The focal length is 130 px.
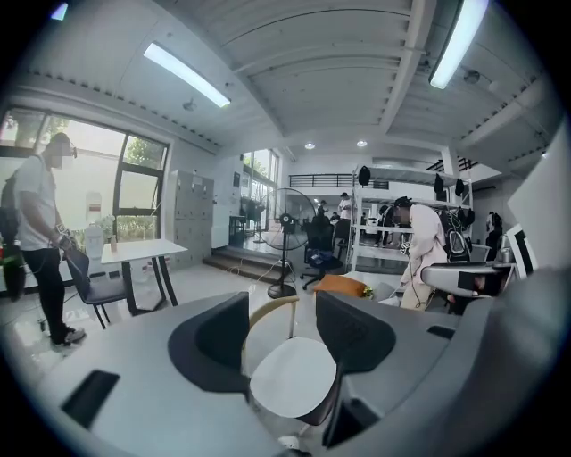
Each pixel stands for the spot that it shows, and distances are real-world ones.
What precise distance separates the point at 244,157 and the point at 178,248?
13.876 feet

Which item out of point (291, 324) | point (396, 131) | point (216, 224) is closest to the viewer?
point (291, 324)

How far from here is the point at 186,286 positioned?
69.87 inches

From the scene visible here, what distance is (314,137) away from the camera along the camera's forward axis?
2451 millimetres

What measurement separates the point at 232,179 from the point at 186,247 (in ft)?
8.32

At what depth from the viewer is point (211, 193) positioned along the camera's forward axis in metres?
2.88

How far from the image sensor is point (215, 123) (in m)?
2.25

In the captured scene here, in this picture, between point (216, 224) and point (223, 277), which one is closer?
point (223, 277)

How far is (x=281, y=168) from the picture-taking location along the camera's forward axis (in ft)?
21.53

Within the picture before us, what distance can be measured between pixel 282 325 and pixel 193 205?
266.2 centimetres

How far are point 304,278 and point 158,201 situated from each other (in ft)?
11.45

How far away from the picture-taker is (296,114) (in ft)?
6.84

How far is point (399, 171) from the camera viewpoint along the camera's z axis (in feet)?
5.21

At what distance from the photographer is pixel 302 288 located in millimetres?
2054

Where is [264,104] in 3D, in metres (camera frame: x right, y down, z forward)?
(-0.301, -1.910, 1.739)

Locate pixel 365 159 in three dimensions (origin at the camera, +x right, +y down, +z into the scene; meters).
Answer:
(4.348, -3.434, 6.133)

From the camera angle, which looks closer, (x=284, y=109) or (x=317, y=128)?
(x=284, y=109)
